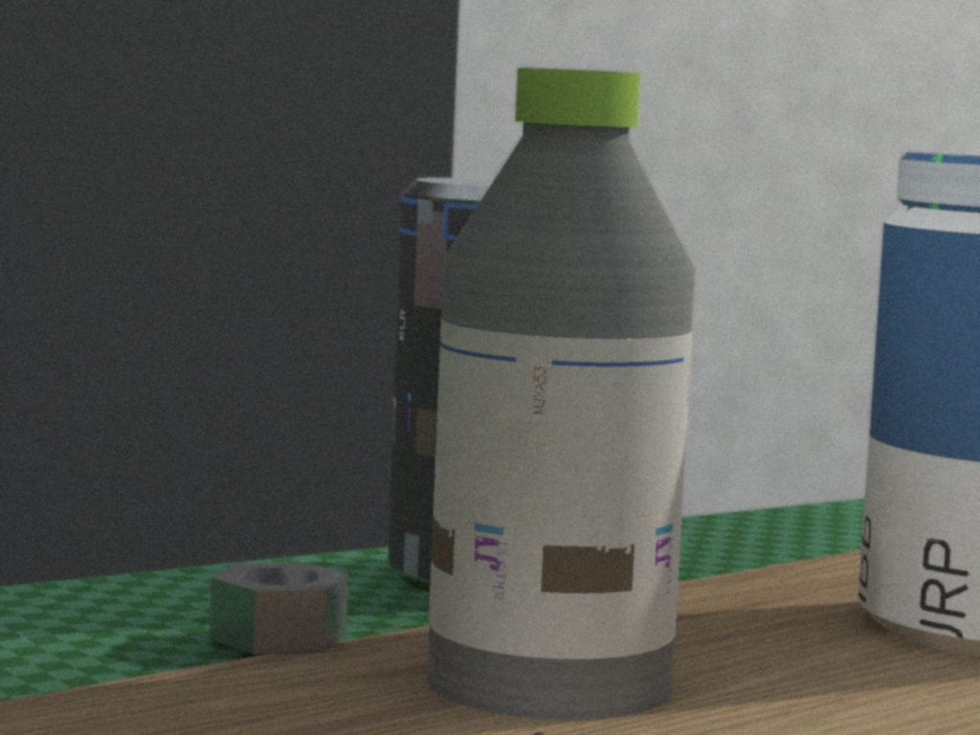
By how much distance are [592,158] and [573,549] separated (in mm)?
92

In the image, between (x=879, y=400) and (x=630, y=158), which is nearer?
(x=630, y=158)

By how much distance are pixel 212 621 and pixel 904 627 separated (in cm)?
19.0

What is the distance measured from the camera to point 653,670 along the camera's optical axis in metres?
0.509

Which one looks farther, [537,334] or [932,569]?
[932,569]

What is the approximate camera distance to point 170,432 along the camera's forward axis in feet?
3.272

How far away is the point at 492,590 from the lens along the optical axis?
1.635 ft

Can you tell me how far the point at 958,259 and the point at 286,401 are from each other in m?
0.523

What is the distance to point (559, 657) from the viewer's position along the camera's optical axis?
0.496 metres

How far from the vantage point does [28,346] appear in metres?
0.950

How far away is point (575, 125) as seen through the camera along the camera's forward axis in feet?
1.633

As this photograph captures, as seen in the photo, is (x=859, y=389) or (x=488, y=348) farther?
(x=859, y=389)

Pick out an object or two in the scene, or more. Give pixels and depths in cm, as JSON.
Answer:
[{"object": "nut", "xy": [278, 608], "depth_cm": 54.4}]

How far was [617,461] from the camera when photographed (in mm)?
493

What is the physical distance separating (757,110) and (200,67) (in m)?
2.376

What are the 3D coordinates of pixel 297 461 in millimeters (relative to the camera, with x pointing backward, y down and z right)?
(-1040, 47, -95)

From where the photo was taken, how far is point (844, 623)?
1.985ft

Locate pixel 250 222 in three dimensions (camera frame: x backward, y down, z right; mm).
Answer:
(-1007, -70, -115)
